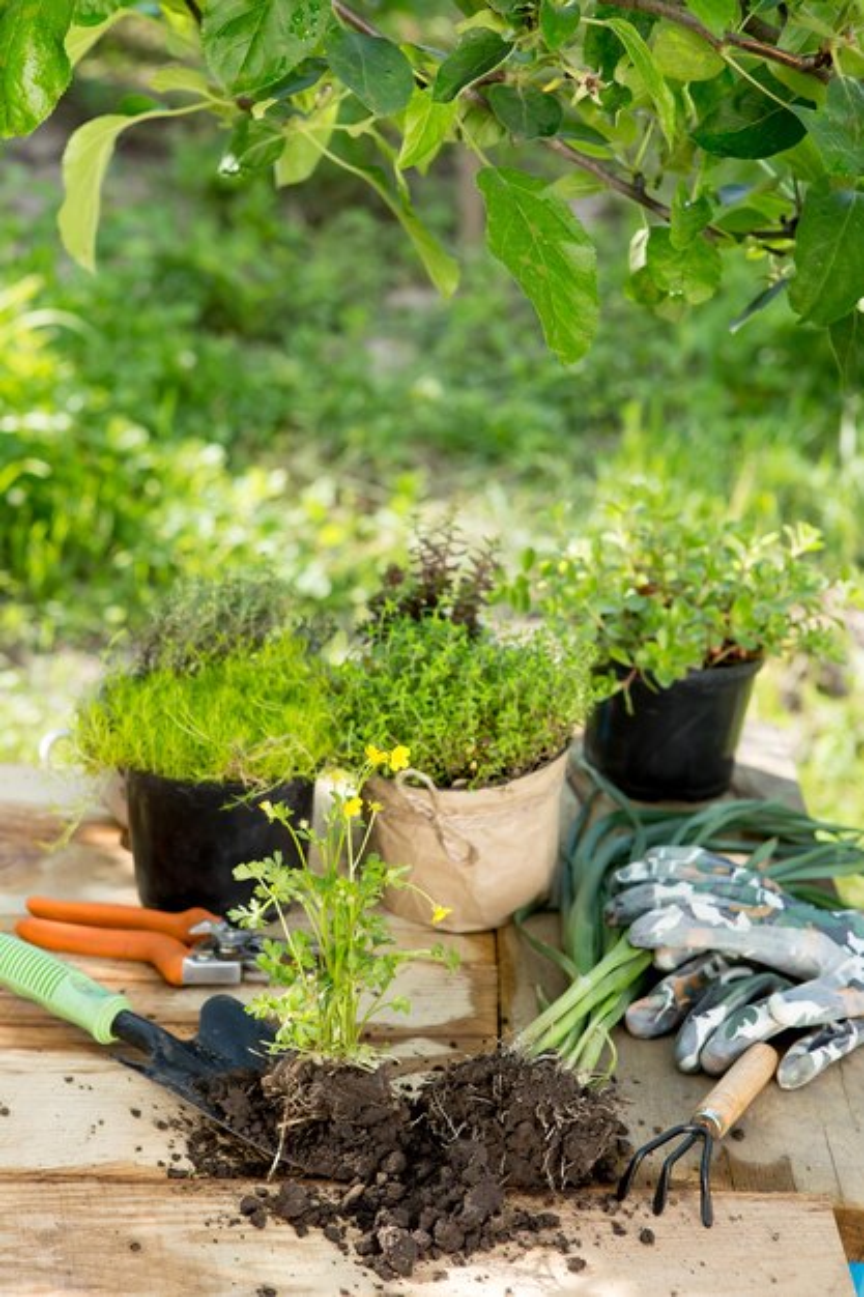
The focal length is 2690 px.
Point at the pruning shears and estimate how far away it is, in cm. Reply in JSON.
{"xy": [146, 939], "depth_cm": 193.2}
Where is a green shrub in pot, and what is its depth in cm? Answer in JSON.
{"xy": [465, 740], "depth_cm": 193.9}
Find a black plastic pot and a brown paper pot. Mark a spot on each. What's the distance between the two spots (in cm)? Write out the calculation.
Black plastic pot: pixel (204, 838), depth ~ 193.7 cm
Brown paper pot: pixel (471, 844), depth ~ 195.9 cm
Offset across the image ~ 19.3 cm
Depth offset = 195.9 - 193.7 = 2.2 cm
Total distance = sqrt(offset across the image**2 + depth offset**2) = sqrt(19.3**2 + 2.2**2) = 19.4 cm
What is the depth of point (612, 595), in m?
2.118
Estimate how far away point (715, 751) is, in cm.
217.1
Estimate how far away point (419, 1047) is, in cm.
186.0
